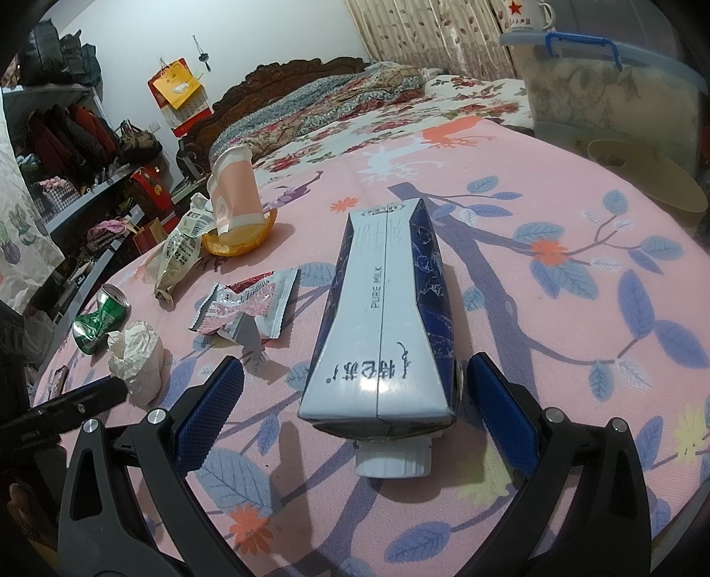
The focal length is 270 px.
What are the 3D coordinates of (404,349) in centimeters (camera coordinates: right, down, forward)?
(1.4, 1.9, 7.7)

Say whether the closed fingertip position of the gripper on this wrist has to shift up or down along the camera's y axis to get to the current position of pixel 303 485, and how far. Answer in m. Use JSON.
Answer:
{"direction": "down", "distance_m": 0.055}

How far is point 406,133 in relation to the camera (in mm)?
688

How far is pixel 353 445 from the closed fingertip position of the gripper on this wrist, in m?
0.042

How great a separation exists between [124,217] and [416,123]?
1867 mm

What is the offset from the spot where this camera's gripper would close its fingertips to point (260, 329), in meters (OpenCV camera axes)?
(-0.060, -0.008, 0.033)

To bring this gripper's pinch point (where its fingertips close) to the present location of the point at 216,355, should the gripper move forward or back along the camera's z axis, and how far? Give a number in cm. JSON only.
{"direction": "forward", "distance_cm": 4.7}

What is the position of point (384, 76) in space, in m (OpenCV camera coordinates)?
(0.176, -1.213, 1.243)

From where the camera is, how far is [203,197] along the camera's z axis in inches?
12.06

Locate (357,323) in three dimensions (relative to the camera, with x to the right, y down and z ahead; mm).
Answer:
(1, 13, 88)

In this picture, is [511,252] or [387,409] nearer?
[387,409]

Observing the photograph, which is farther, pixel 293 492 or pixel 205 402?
pixel 293 492

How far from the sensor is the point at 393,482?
9.0 cm

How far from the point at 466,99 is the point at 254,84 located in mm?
1768

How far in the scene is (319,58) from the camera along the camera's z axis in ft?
5.775

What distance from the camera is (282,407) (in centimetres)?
13.2

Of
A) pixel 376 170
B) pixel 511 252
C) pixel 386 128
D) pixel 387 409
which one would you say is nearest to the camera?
pixel 387 409

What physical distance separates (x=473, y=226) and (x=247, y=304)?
0.179 m

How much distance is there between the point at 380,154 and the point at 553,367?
392 millimetres

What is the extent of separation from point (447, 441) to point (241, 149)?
0.288 metres

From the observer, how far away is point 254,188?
9.71 inches

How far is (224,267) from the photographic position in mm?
272

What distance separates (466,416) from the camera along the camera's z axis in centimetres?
10.1

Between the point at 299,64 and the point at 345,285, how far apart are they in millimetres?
2503

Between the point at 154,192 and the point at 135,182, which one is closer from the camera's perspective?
the point at 135,182

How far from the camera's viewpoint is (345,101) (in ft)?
4.270

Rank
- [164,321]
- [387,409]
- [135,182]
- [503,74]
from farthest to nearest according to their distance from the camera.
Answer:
[135,182] > [503,74] > [164,321] > [387,409]
